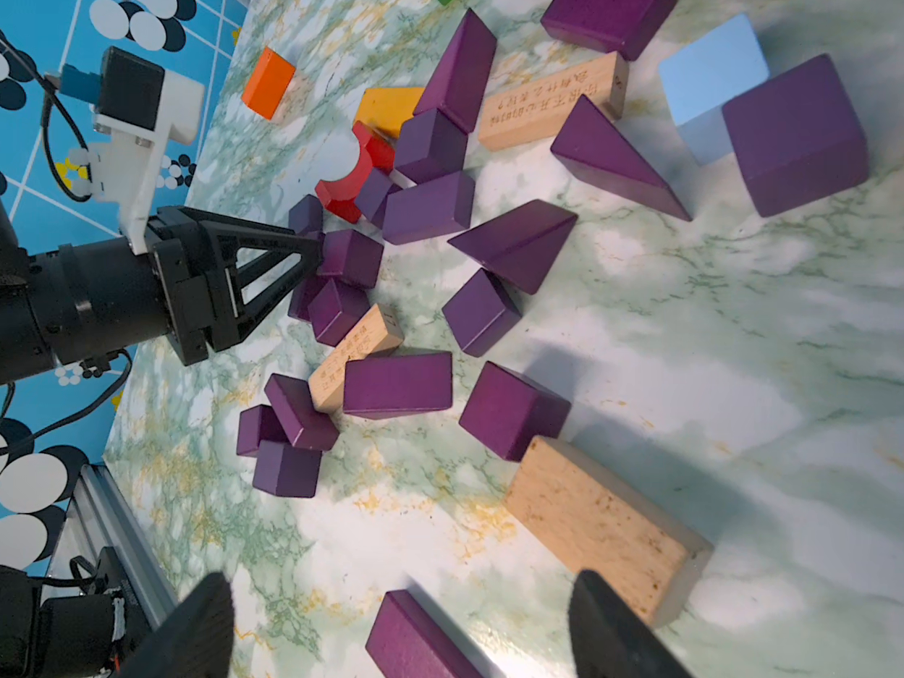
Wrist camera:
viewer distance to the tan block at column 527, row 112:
0.247 m
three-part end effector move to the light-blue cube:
right 0.114 m, then up 0.086 m, then forward 0.129 m
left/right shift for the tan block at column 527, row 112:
right 0.068 m
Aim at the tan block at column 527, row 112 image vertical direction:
up
